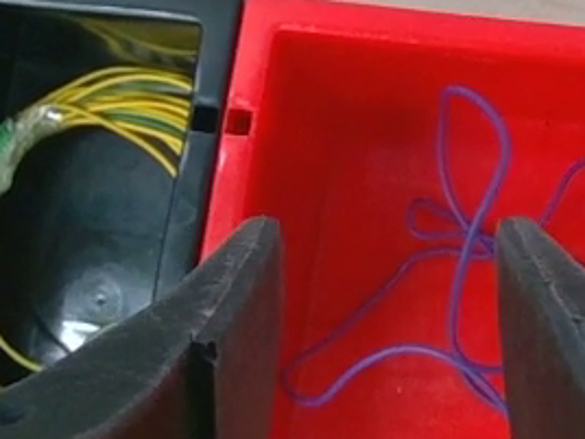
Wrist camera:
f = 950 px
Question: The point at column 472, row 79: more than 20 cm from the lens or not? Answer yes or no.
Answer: yes

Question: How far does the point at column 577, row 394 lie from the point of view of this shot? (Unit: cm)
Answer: roughly 8.1 cm

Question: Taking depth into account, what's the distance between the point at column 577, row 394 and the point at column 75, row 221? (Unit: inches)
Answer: roughly 10.8 in

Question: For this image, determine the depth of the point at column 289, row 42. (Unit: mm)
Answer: roughly 251 mm

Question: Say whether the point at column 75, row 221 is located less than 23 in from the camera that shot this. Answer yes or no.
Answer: yes

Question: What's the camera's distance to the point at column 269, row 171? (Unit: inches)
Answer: roughly 10.1 in

